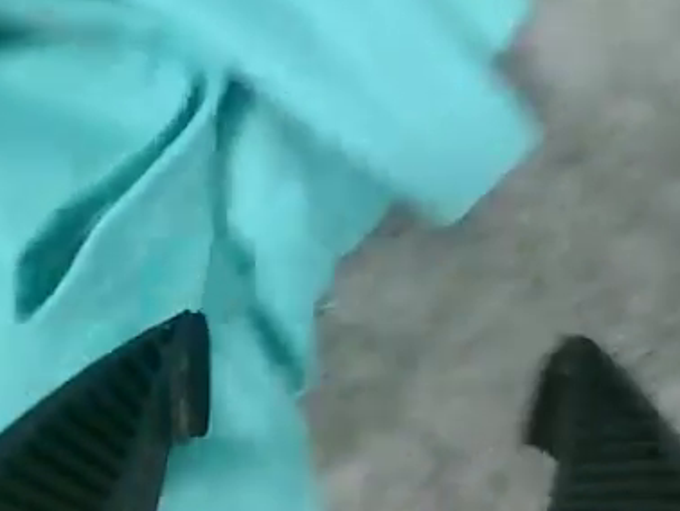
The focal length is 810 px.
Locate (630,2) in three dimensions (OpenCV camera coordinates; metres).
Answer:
(0.056, -0.049, 0.160)

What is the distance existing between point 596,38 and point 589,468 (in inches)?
3.75

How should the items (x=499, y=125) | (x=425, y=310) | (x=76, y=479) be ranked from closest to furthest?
1. (x=76, y=479)
2. (x=499, y=125)
3. (x=425, y=310)

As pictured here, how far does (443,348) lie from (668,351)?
5.2cm

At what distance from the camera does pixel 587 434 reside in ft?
0.339

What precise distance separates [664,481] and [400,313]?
9.1 cm

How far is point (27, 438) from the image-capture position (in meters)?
0.096

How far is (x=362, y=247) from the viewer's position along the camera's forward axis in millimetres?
174

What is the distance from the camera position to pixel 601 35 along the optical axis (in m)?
0.162

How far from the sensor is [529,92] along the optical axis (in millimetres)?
165

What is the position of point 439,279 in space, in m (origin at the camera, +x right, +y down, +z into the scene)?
(0.022, 0.005, 0.180)

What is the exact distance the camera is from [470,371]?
19.2cm

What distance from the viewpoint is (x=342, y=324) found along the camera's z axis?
7.15 inches

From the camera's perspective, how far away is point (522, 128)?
0.501 feet

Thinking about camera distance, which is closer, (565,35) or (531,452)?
(565,35)

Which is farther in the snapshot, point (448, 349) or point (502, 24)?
point (448, 349)

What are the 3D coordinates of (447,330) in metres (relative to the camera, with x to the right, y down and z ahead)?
(0.024, 0.017, 0.186)

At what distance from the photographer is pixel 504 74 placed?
162 millimetres

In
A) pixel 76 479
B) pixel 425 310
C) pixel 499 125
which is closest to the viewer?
pixel 76 479

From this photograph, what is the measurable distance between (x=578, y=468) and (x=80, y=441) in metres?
0.059

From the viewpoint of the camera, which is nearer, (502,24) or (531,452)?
(502,24)

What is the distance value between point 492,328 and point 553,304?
0.014m
